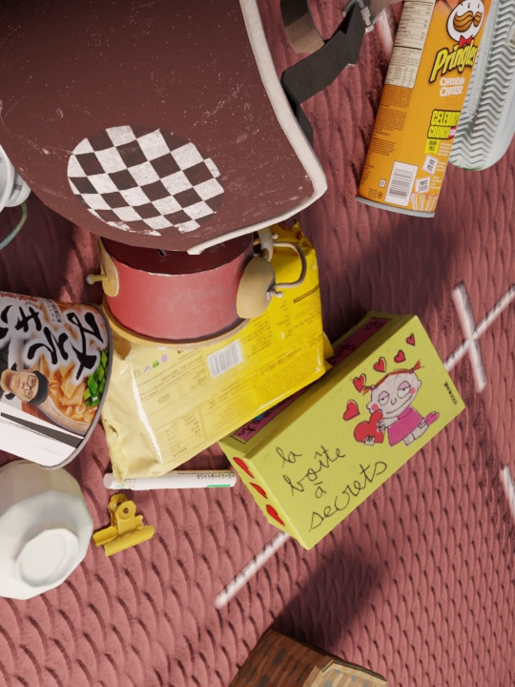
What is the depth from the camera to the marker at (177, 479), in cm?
80.7
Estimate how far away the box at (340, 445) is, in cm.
85.1
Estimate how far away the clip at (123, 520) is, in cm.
78.8
